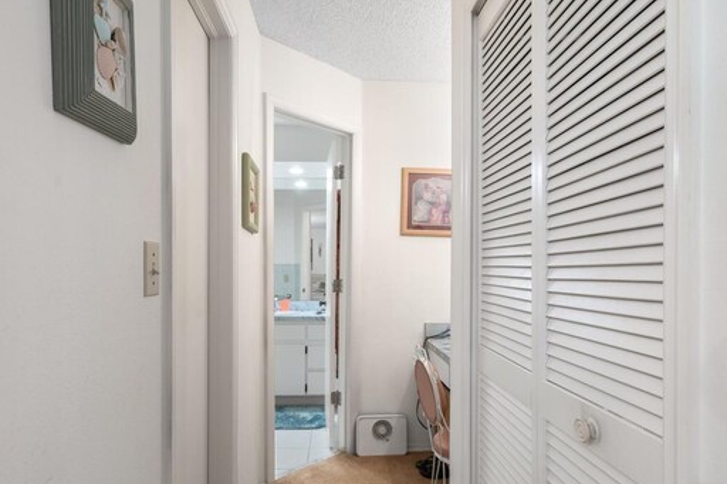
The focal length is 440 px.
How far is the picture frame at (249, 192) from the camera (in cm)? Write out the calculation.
Edges: (250, 155), (250, 233)
Actual span: about 33.6 cm
Apparent span = 233 - 155 = 78 px
Depth = focal length * actual span / apparent span = 440 * 33.6 / 78 = 189.5 cm
